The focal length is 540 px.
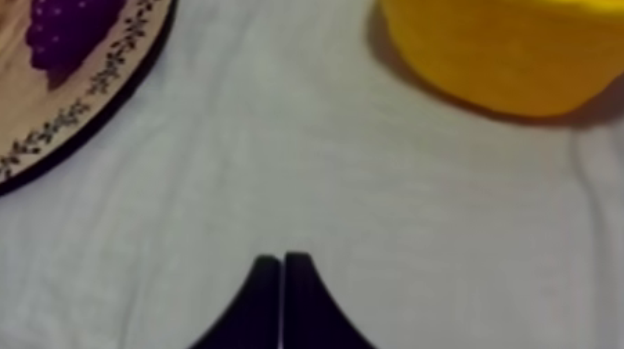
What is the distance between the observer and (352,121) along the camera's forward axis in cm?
30.5

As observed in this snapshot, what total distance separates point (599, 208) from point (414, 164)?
111 millimetres

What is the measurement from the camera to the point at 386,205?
0.279 m

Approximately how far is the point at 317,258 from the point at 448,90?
12.2cm

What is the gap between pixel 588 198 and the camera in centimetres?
27.4

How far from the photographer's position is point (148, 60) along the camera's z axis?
1.097 feet

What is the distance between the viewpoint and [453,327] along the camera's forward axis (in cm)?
24.5

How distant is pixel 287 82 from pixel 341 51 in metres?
0.041

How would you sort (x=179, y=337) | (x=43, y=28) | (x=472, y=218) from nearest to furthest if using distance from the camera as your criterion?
1. (x=179, y=337)
2. (x=472, y=218)
3. (x=43, y=28)

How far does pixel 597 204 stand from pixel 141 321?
251mm

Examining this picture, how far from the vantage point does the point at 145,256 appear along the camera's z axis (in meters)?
0.268

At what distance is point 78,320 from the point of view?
252mm

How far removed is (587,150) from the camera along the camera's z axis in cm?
28.9

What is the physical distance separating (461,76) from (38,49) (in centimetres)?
25.2

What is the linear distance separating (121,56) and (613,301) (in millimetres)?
322

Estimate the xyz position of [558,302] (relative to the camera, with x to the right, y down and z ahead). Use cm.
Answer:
(12.4, 6.6, 24.7)

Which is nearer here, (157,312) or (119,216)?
(157,312)

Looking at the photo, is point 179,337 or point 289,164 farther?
point 289,164

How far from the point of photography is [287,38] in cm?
34.0

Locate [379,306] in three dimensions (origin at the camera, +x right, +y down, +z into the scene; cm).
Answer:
(3.2, 6.4, 25.2)

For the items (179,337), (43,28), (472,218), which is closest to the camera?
(179,337)

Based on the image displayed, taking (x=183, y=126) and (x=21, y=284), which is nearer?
(x=21, y=284)

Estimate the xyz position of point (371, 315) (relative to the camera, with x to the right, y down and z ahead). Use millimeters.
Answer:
(28, 67, 251)
